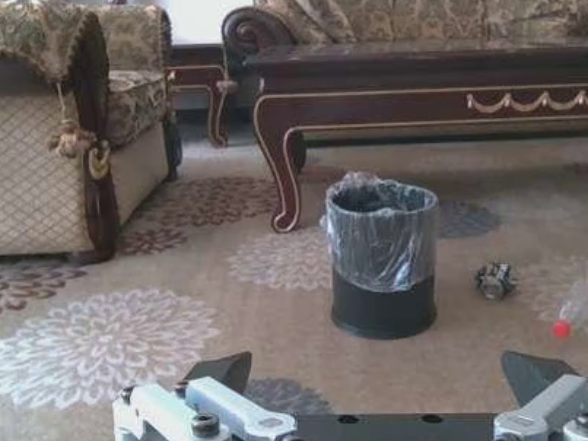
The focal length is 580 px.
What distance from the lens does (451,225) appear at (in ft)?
5.618

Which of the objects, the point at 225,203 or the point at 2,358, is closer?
the point at 2,358

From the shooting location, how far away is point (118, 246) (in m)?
1.733

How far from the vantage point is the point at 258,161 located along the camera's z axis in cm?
263.9

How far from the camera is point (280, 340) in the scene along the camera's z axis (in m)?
1.153

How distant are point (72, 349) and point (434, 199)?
0.775 meters

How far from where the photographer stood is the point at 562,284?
4.248 ft

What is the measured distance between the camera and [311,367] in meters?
1.059

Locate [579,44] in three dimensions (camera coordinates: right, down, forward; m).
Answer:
(0.798, -0.492, 1.543)

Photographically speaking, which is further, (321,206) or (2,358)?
(321,206)

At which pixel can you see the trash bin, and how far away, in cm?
(381, 257), 107.6 cm

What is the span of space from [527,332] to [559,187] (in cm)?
107.9

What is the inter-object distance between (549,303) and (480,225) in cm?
51.5

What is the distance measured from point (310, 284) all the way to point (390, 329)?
32.0cm

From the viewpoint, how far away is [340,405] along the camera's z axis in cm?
94.3

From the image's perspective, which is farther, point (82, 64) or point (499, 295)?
point (82, 64)

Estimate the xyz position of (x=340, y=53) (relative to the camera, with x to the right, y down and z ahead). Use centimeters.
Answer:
(13.4, -46.9, 162.0)

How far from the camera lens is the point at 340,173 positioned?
2.373 metres
